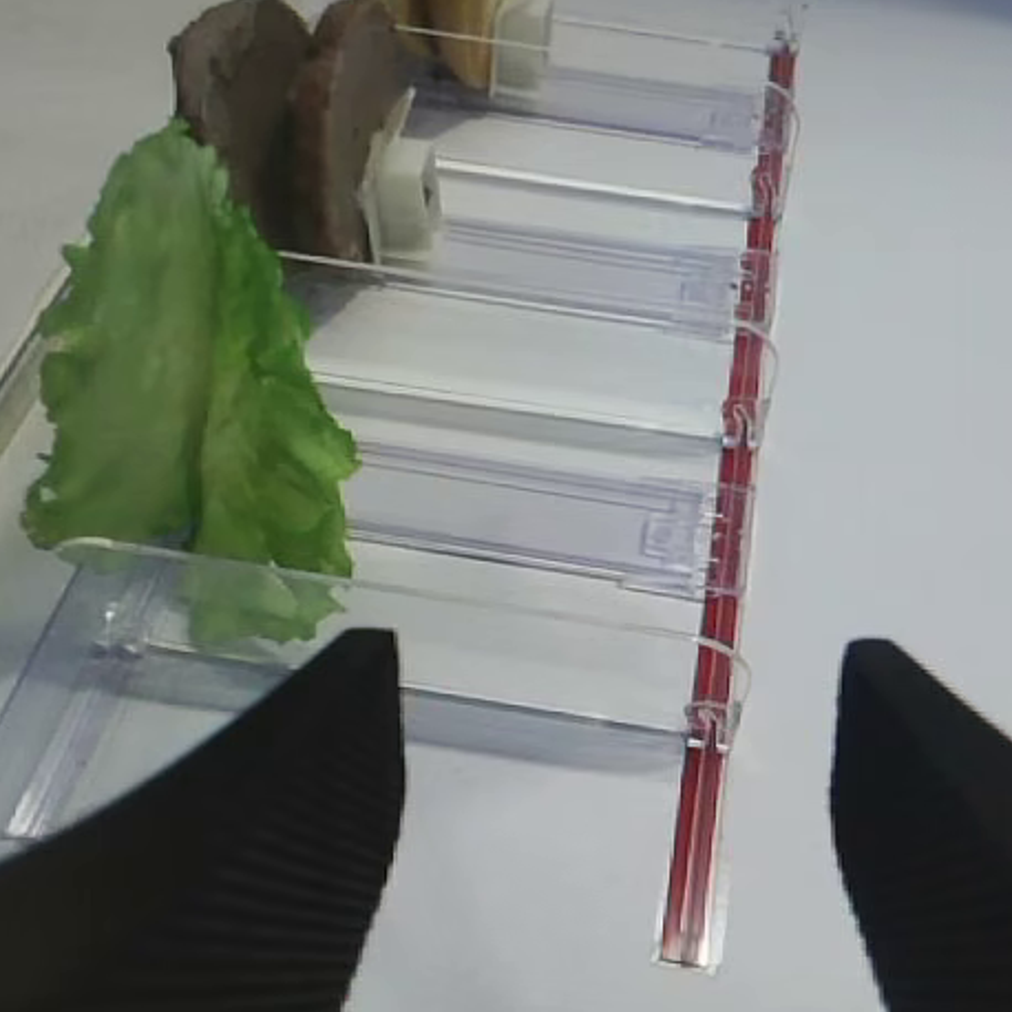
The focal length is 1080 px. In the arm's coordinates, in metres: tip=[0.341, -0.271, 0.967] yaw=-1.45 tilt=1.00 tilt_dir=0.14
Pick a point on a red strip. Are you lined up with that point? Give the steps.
Red strip: pixel (732, 522)
Spot straight below the gripper: (641, 977)
Offset right in the picture ≈ 0.028 m
Offset up in the picture ≈ 0.131 m
Picture right, in the arm's axes = (cos(yaw), sin(yaw)) = (cos(-1.45), sin(-1.45)) = (0.121, -0.993)
Picture up, in the arm's axes = (-sin(yaw), cos(yaw)) = (0.993, 0.121)
Move = offset right · picture right + offset up · picture up = 0.028 · (0.121, -0.993) + 0.131 · (0.993, 0.121) = (0.133, -0.012) m
Goal = tip + move = (0.341, -0.271) + (0.133, -0.012) = (0.474, -0.283) m
Distance to move = √(0.133² + (-0.012)²) = 0.134 m
Lined up (within 0.02 m)? 0.134 ≥ 0.02, so no
